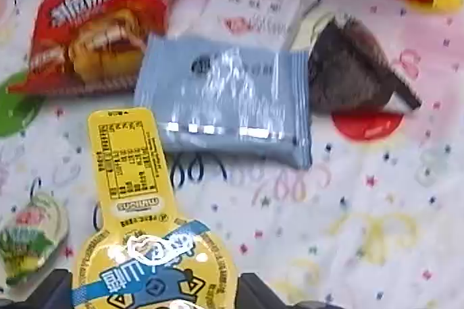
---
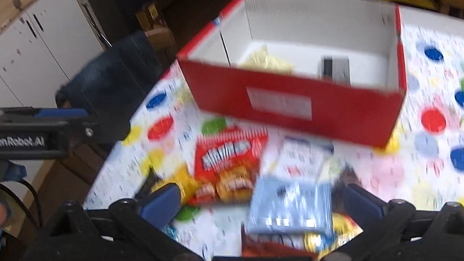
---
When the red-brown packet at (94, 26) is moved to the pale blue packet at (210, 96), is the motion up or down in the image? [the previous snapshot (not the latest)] down
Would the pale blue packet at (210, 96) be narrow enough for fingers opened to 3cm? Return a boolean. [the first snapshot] False
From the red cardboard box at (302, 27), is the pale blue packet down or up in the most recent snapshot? down
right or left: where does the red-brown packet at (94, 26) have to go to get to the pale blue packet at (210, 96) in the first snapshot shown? right
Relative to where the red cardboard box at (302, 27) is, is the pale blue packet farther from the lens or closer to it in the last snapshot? closer
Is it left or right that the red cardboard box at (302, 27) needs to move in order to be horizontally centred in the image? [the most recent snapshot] left
